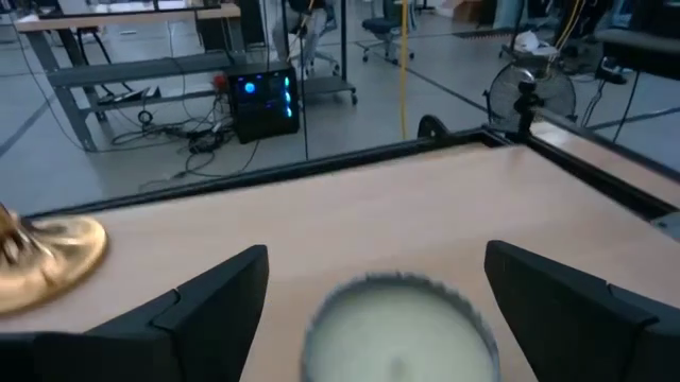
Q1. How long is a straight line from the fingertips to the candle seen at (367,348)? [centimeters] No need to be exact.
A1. I estimate 3cm.

